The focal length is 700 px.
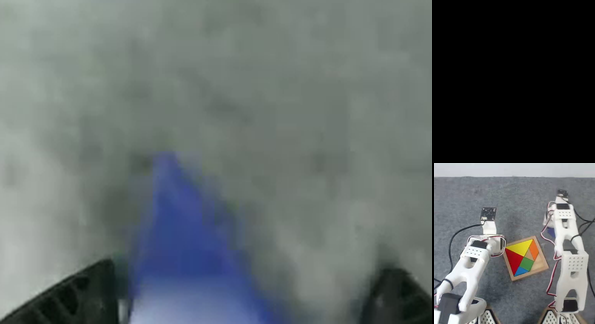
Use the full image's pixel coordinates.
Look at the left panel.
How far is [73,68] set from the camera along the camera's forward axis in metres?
0.115

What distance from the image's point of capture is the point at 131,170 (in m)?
0.120

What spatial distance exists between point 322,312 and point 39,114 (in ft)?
0.199

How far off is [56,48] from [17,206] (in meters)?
0.029

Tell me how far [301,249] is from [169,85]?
0.036 meters

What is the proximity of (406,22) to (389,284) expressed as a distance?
0.042 metres

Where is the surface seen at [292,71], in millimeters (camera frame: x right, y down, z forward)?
(12, -14, 114)

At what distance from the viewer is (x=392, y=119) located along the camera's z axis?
0.382ft

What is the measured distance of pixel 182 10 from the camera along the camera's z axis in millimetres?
112

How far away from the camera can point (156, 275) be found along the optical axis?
0.119 metres

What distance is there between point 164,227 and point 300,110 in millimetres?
30

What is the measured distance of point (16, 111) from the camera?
4.63 inches

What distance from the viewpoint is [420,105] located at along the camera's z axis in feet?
0.380

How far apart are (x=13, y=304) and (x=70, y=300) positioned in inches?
0.83

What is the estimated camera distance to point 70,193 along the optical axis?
0.396 feet

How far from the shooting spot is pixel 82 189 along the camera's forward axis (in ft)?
0.396

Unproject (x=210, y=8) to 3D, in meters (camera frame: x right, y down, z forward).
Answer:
(-0.001, -0.024, 0.112)

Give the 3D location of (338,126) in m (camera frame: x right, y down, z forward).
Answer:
(0.020, -0.006, 0.117)
